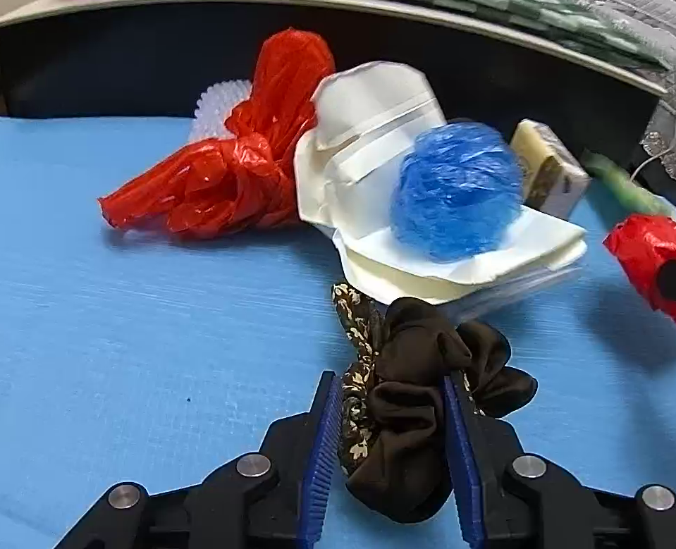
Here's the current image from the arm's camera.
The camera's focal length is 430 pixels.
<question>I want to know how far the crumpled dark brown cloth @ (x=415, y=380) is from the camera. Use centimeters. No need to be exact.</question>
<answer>12 cm</answer>
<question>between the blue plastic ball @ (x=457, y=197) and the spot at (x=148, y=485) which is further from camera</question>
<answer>The blue plastic ball @ (x=457, y=197)</answer>
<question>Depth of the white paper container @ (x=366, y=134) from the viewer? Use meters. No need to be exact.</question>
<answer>0.19 m</answer>
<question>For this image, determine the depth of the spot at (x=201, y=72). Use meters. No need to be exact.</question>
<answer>0.29 m</answer>
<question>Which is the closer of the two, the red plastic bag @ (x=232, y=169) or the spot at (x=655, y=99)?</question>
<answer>The red plastic bag @ (x=232, y=169)</answer>
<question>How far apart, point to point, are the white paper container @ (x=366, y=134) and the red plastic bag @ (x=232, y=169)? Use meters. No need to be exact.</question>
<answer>0.06 m</answer>
